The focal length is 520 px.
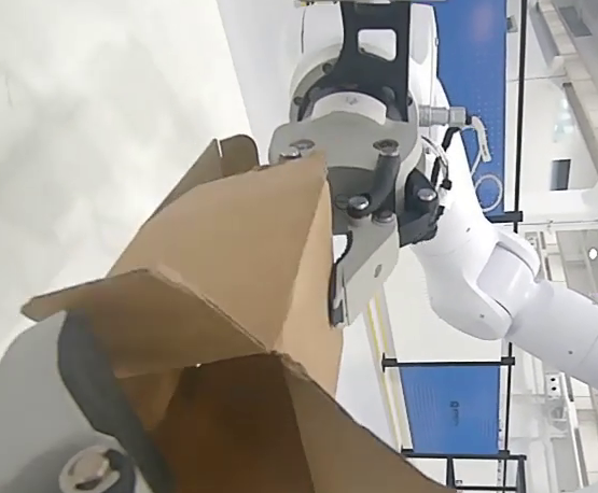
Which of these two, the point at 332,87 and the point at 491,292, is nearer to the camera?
the point at 332,87

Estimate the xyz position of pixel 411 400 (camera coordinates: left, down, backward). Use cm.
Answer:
(-92.7, 129.4, -416.1)

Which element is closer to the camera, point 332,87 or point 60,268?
point 332,87

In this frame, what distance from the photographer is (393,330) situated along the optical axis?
4.17 metres

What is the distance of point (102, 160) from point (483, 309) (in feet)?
1.20

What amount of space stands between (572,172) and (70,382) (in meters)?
6.96

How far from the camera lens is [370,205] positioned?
0.691 feet

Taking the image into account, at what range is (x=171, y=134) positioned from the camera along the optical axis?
1.764 feet

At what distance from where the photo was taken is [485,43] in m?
2.83

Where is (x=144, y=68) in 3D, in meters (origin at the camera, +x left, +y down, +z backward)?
(0.132, -0.153, -0.499)

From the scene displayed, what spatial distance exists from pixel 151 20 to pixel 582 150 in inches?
265.97

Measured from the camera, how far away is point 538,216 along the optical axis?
19.640ft

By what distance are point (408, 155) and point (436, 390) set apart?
415.1 cm

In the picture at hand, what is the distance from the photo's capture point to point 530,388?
502.4 cm

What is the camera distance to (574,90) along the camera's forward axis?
634.4 centimetres

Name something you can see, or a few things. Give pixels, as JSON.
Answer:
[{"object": "carton", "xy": [236, 438]}]

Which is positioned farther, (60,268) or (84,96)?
(84,96)

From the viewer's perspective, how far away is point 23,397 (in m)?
0.09
